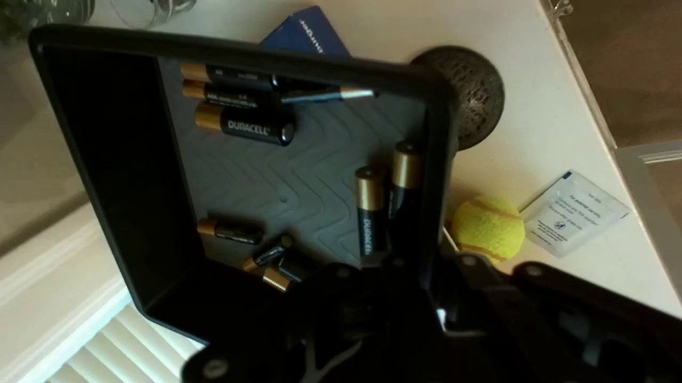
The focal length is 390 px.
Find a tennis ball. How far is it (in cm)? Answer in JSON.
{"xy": [486, 229], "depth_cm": 33.2}
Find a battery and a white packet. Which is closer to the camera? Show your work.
Battery: pixel (261, 125), depth ~ 17.1 cm
White packet: pixel (571, 213), depth ~ 35.0 cm
Compare the depths: 17.1 < 35.0
Closer: battery
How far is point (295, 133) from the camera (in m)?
0.18
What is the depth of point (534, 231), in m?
0.37
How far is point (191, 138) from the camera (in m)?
0.21
